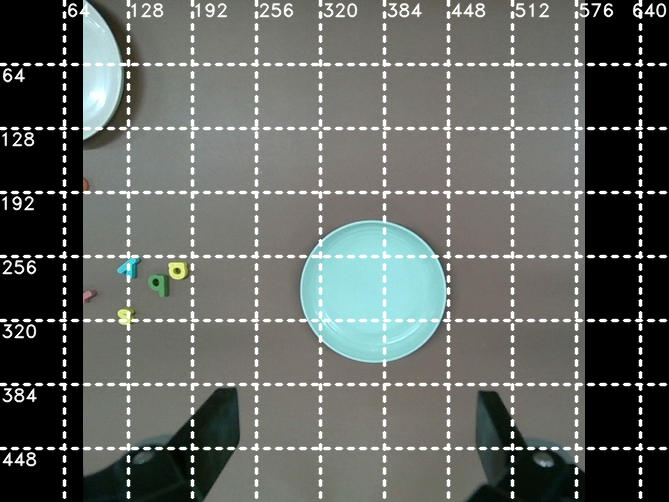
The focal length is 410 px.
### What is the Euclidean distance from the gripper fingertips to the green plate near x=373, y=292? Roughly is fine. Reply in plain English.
Close to 40 centimeters.

